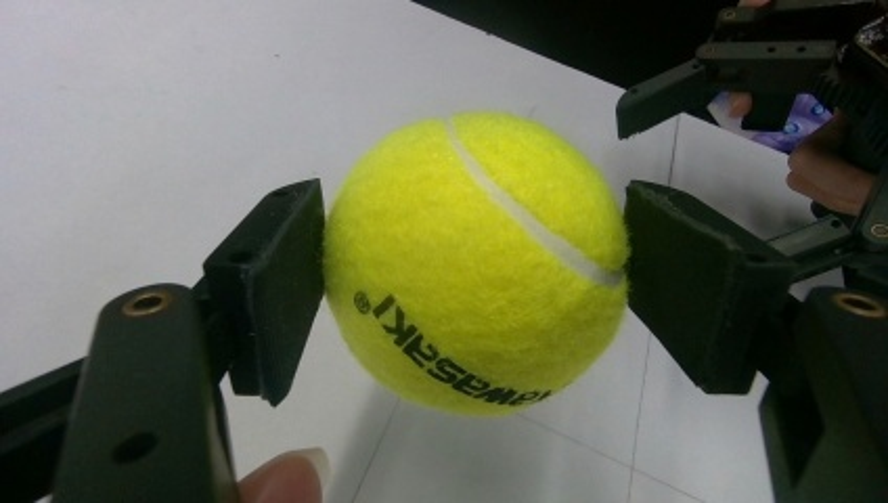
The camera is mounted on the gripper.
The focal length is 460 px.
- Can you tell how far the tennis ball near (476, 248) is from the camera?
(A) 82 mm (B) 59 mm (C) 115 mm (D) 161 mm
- A
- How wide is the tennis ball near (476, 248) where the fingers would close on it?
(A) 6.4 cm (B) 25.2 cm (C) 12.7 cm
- A
